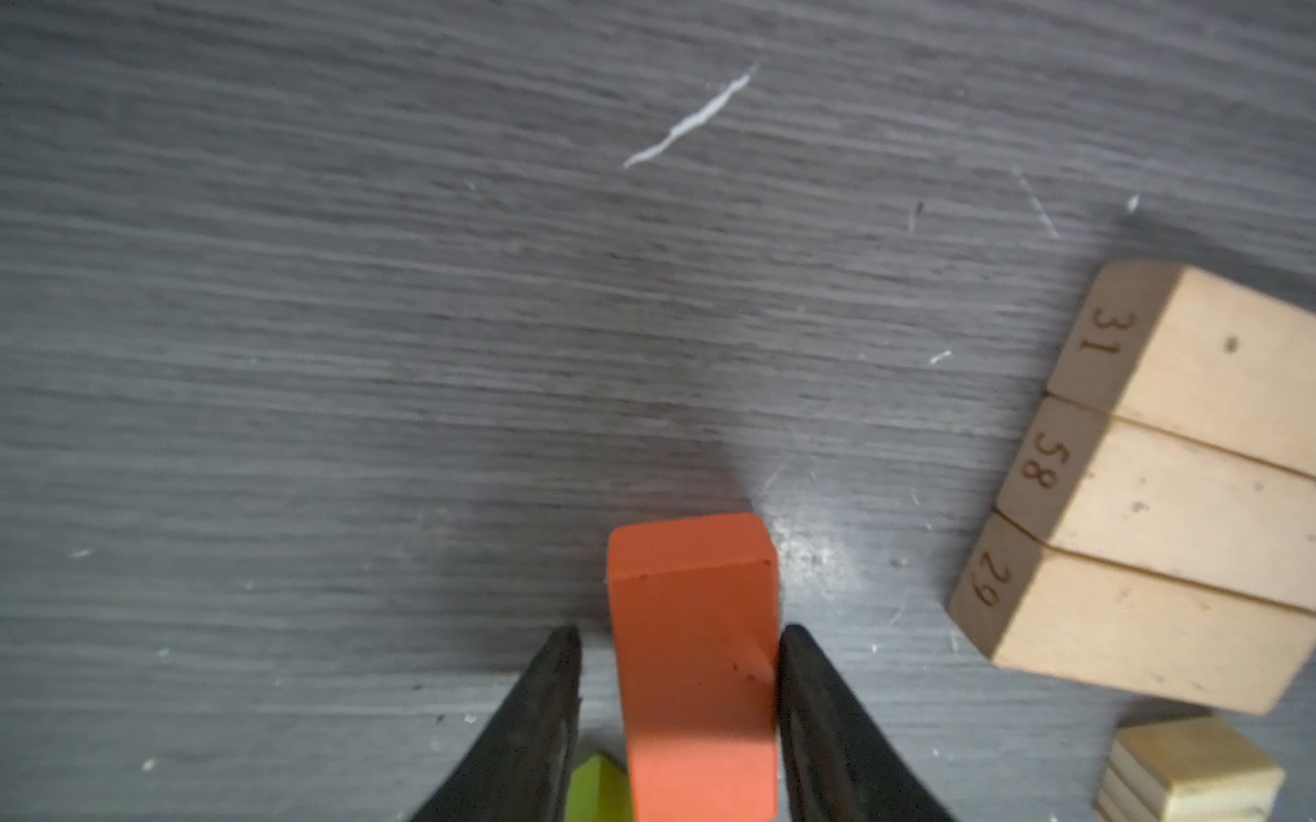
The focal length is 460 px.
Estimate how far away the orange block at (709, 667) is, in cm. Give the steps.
Real span ≈ 2.7 cm
Opposite edges: (619, 669), (775, 667)
Span in pixels = √((775 - 619)² + (669 - 667)²) = 156 px
Distance from the camera = focal length × real span / span in pixels = 460 × 2.7 / 156 = 8.0 cm
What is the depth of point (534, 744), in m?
0.069
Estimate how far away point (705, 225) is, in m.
0.079
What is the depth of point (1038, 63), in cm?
7.8
